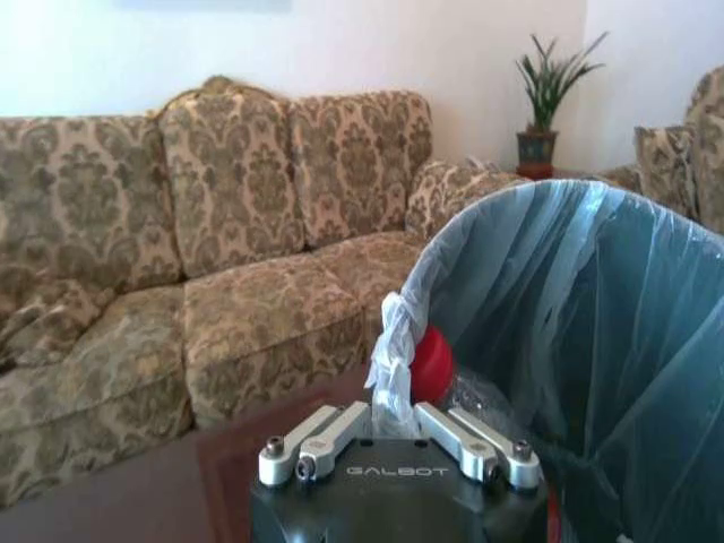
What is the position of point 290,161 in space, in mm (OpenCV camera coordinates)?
(-355, -397, 1684)

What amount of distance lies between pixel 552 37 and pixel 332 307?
2.39 m

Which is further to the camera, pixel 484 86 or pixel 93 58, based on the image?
pixel 484 86

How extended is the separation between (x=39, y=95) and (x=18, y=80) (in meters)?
0.07

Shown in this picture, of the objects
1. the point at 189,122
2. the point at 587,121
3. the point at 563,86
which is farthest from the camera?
the point at 587,121

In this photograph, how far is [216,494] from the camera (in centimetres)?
60.7

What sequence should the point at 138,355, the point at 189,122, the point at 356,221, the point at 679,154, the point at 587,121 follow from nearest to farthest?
the point at 138,355 < the point at 679,154 < the point at 189,122 < the point at 356,221 < the point at 587,121

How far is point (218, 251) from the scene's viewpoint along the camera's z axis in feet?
5.12

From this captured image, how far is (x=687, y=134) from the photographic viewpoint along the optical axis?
1.28m

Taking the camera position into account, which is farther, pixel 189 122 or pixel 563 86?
pixel 563 86

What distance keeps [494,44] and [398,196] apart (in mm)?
1187

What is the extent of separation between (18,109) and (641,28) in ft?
11.35

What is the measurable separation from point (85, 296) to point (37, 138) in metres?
0.48

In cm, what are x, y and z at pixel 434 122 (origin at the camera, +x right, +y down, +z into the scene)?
(42.4, -72.3, 230.0)

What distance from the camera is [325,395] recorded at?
776mm

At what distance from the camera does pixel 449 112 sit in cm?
233.8

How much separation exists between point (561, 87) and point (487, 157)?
55.4cm

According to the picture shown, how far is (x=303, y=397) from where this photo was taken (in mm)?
784

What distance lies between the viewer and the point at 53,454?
91.8cm

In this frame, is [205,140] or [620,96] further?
[620,96]

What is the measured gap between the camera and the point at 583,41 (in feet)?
8.93

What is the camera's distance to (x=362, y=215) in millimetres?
1801

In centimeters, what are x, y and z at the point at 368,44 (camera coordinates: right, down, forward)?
(0.4, -96.5, 203.0)
